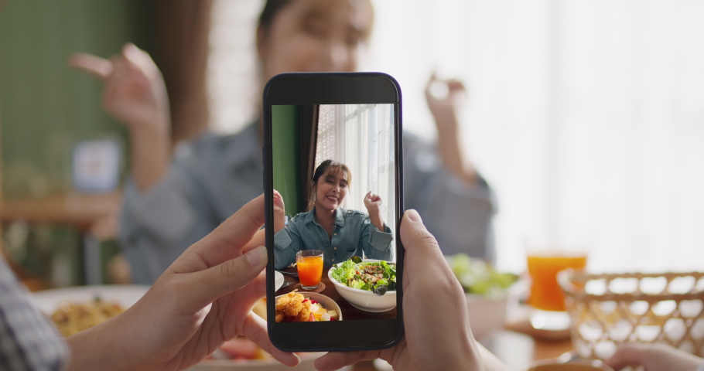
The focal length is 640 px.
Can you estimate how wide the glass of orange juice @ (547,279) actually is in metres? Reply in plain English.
Just about 0.071 m.
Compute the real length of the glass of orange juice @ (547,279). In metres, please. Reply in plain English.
close to 0.118 m
